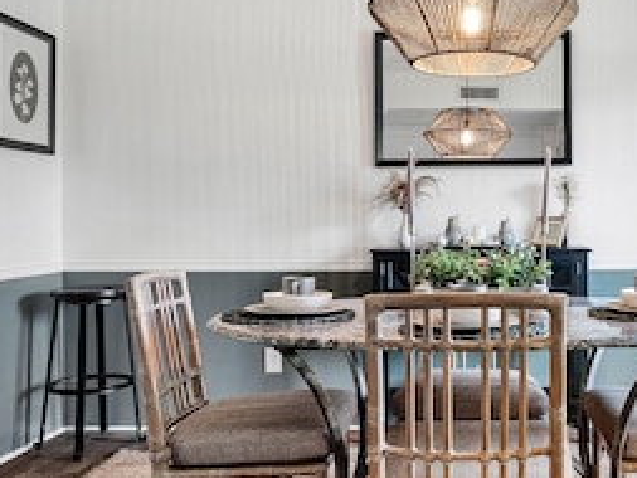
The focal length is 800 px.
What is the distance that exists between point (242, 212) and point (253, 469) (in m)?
2.18

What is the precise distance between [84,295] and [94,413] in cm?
76

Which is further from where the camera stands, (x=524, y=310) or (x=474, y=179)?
(x=474, y=179)

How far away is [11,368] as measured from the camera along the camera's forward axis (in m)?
3.88

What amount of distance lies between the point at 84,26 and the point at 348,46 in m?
1.35

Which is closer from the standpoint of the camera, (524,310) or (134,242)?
(524,310)

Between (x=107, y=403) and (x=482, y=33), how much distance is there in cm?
285

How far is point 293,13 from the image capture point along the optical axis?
411 cm

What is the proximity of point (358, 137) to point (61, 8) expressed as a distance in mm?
1647

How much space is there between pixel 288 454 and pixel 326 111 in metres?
2.29

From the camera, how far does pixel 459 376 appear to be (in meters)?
2.53

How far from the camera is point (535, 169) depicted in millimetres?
3869

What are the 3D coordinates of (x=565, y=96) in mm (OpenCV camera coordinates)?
(1239, -714, 3823)

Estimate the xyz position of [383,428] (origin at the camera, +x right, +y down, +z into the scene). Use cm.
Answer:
(15, 40, 171)

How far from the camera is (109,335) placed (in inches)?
169

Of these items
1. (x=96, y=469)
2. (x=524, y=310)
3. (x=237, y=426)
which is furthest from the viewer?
(x=96, y=469)

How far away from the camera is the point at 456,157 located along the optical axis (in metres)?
3.91

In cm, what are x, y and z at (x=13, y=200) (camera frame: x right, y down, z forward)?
(-132, -18, 393)

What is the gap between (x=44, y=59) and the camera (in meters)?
4.17

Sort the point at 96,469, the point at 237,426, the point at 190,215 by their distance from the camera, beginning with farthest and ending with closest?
the point at 190,215, the point at 96,469, the point at 237,426

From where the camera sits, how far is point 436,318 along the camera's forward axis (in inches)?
69.1

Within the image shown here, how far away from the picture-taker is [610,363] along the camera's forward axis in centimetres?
390
